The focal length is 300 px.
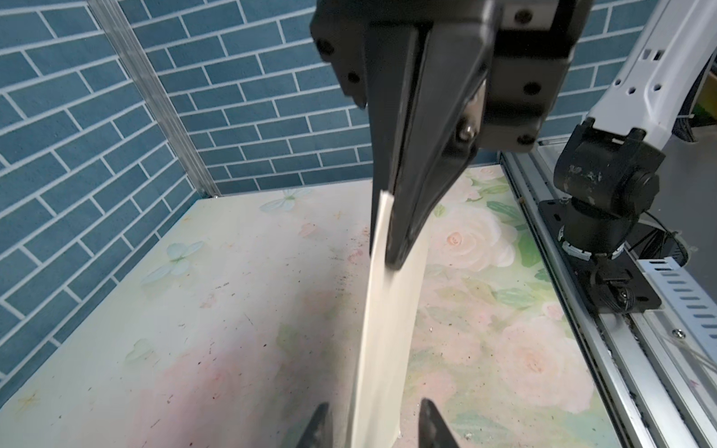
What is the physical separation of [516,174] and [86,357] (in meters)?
0.75

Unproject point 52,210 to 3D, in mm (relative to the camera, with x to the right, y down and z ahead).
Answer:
(-485, -20, 507)

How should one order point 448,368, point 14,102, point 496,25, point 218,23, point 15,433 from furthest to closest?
point 218,23 → point 14,102 → point 15,433 → point 448,368 → point 496,25

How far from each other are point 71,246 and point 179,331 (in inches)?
10.15

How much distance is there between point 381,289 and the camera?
0.11m

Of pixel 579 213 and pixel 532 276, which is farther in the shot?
pixel 532 276

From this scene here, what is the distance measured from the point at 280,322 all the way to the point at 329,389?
123 millimetres

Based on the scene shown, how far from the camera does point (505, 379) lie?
29.3cm

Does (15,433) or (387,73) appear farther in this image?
(15,433)

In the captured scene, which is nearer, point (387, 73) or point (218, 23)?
point (387, 73)

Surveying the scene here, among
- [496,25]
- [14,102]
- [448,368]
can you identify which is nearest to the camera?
[496,25]

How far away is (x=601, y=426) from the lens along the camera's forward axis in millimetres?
247

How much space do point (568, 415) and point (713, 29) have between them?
0.34 m

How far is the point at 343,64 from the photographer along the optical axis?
0.14 meters

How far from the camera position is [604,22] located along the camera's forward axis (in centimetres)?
50.7

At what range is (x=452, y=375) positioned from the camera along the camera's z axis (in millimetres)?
309

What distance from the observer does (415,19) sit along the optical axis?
4.32 inches

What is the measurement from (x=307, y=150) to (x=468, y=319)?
52.1 centimetres

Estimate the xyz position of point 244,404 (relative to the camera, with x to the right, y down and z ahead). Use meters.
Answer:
(-0.126, 0.189, 0.336)

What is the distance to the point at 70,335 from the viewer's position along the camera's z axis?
513 mm

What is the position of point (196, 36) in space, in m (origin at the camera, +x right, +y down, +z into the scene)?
(-0.313, -0.338, 0.621)

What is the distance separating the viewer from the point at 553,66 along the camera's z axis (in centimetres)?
11.4

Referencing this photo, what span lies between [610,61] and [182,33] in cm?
79.8
